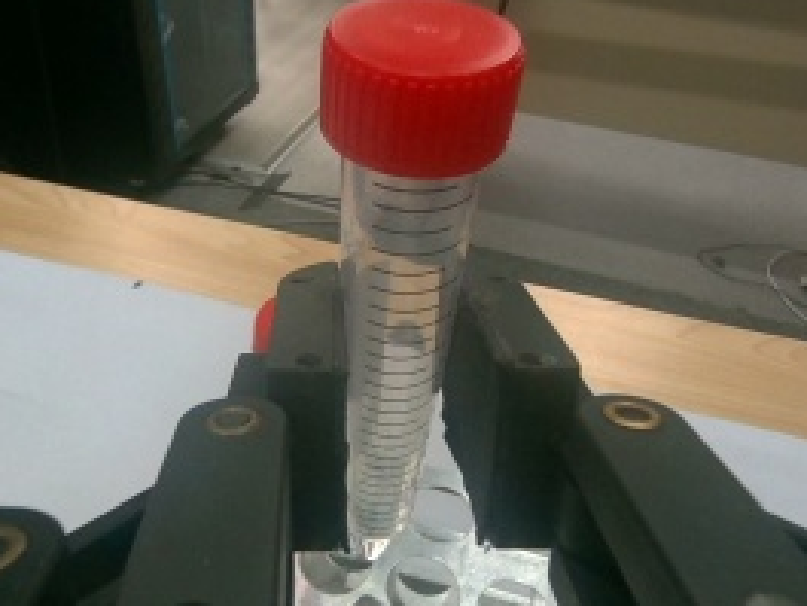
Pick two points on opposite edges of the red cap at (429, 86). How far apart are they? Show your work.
Real span ~ 1.7 cm
Edge pixels: (324, 79), (515, 93)
Span in the image = sqrt((515 - 324)**2 + (93 - 79)**2) = 192 px
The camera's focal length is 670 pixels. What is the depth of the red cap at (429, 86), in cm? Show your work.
Distance = focal length * real span / span in the image = 670 * 1.7 / 192 = 5.9 cm
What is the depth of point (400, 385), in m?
0.086
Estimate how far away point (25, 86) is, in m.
1.313
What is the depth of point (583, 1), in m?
1.217
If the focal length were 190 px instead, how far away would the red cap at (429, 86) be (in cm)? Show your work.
Distance = focal length * real span / span in the image = 190 * 1.7 / 192 = 1.7 cm
